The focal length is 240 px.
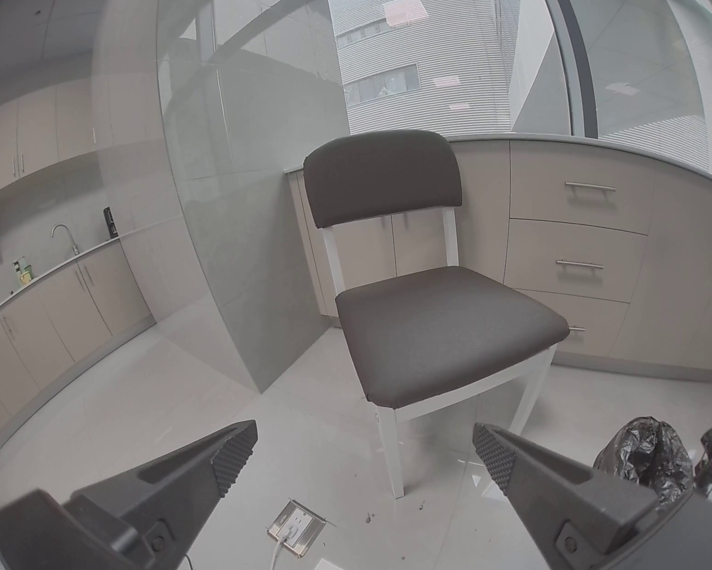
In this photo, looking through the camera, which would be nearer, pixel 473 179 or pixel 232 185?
pixel 473 179

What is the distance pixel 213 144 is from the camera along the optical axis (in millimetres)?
619

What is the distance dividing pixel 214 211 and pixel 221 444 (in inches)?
30.26

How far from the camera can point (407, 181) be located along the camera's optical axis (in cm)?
54.5

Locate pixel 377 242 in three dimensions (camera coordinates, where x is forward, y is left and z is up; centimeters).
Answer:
(85.6, -7.9, 15.6)

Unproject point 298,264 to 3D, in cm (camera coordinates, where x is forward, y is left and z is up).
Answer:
(102.1, 24.9, 9.3)

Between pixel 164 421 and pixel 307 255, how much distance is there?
38.39 inches

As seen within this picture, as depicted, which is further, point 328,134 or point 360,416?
point 328,134

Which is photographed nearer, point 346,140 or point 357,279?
point 346,140

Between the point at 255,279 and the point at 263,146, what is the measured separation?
0.496m

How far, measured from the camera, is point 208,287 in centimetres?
66.8

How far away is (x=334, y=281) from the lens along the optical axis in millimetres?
615

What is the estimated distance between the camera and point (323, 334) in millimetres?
1213

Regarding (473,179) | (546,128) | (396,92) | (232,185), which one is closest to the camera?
(473,179)

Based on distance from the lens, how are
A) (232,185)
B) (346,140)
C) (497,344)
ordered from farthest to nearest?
(232,185)
(346,140)
(497,344)

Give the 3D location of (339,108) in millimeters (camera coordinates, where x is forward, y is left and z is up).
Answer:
(1166, 93, 986)

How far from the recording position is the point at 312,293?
1119 millimetres

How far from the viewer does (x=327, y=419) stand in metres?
0.718

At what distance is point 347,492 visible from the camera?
48.2 centimetres

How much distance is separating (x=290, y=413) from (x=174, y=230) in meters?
0.734

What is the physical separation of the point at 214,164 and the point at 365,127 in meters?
0.935

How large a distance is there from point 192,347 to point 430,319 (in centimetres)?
124.3

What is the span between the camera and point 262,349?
34.04 inches
